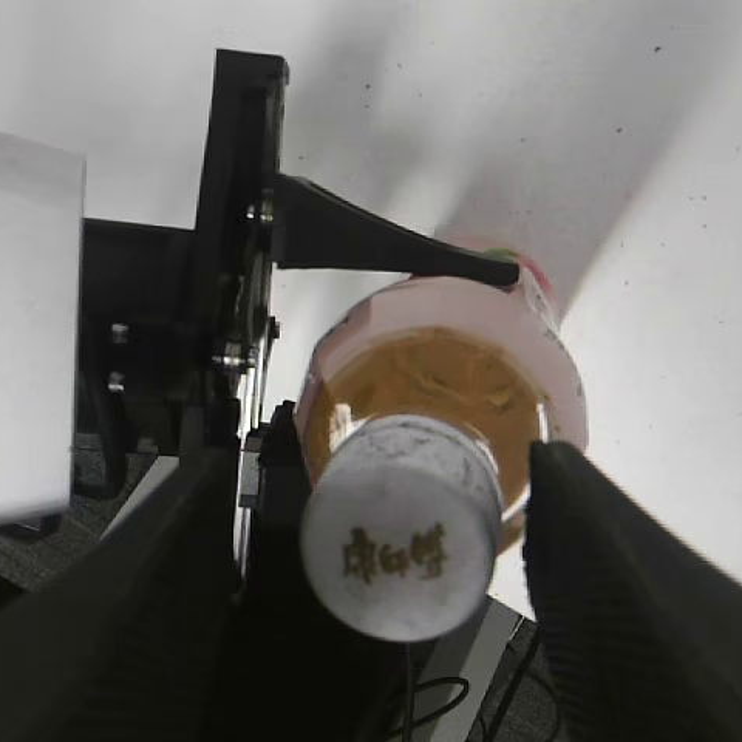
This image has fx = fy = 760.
width of the cap @ x=401, y=534	3 centimeters
depth to the cap @ x=401, y=534	11 centimeters
